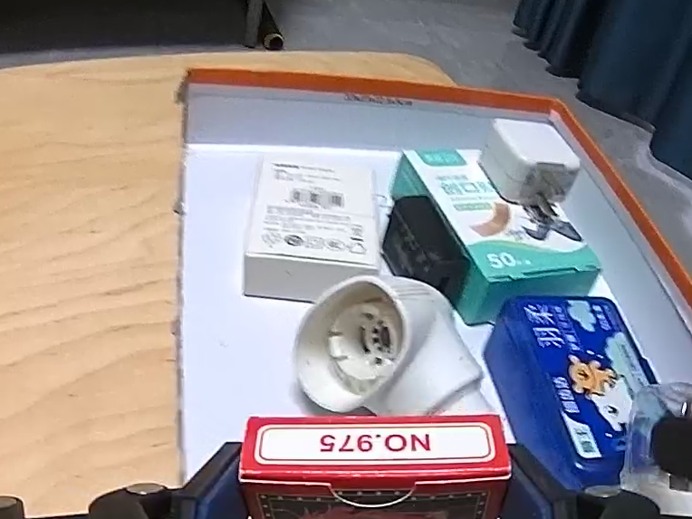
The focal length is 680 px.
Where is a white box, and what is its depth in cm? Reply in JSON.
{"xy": [311, 222], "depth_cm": 30.4}
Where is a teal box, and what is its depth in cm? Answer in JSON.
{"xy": [522, 251], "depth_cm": 31.1}
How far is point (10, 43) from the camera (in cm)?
120.1
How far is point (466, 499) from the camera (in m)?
0.139
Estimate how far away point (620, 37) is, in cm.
136.5
